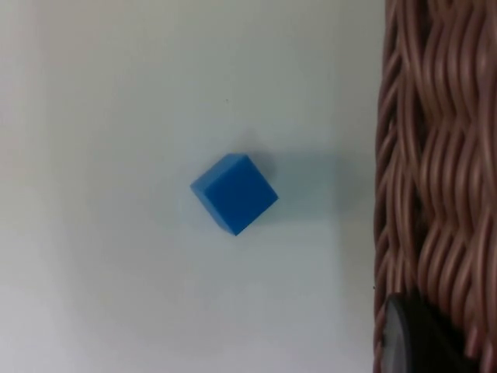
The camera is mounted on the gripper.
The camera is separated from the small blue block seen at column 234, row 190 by 9.6 in.
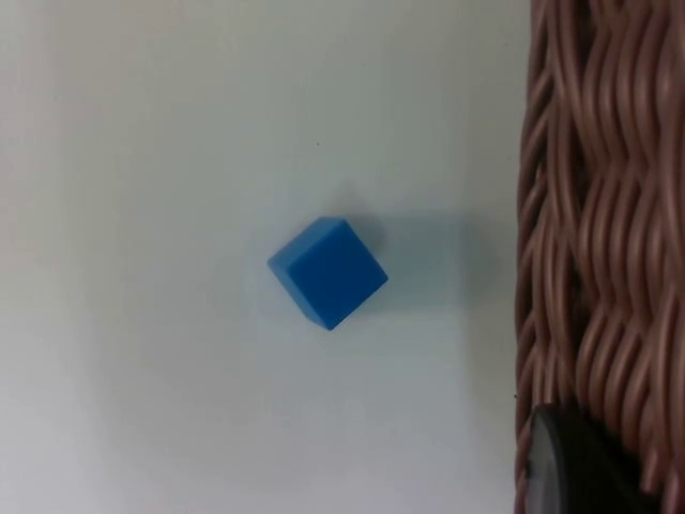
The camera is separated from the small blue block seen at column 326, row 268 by 9.6 in.
